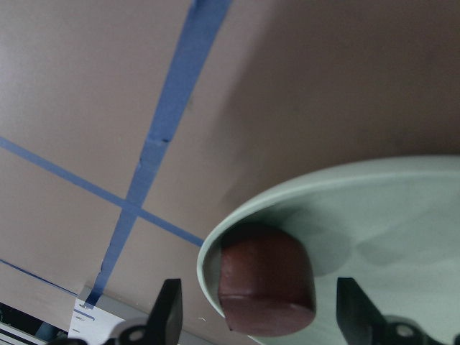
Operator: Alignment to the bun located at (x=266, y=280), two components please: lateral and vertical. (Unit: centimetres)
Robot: 0.1 centimetres to the right, 1.9 centimetres up
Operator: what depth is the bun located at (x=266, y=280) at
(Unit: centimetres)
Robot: 12.9 centimetres
